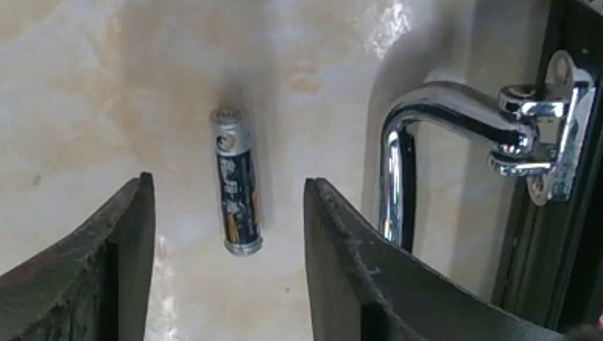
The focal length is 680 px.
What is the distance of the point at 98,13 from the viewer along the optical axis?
0.155m

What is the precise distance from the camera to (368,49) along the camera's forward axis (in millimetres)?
168

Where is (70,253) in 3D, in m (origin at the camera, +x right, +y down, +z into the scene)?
(-0.034, 0.012, 0.098)

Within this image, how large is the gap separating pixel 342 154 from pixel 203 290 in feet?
0.200

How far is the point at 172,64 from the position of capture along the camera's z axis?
0.164 metres

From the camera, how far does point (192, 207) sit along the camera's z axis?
189 millimetres

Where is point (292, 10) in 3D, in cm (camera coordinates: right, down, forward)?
(-0.2, -3.9, 16.0)

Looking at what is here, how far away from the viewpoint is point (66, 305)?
7.9 cm

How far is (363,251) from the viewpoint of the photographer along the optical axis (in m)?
0.103

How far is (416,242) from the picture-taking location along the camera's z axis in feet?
0.657

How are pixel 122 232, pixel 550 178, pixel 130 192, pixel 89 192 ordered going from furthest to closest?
pixel 89 192 → pixel 550 178 → pixel 130 192 → pixel 122 232

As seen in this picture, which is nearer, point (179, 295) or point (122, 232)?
point (122, 232)

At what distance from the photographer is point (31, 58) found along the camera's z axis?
0.159 m

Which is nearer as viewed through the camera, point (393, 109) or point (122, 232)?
point (122, 232)

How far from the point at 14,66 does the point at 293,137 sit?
0.241 feet

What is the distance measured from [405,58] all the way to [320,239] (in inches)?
2.68

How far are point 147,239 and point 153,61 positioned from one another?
5.3 centimetres

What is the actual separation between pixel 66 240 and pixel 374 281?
0.046 metres

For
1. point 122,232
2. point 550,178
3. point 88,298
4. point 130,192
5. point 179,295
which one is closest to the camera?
point 88,298

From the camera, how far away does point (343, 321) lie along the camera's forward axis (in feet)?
0.305

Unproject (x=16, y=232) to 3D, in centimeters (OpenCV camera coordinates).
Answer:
(-8.1, 1.8, 18.8)

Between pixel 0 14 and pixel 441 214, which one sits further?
pixel 441 214

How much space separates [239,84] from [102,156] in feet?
0.138
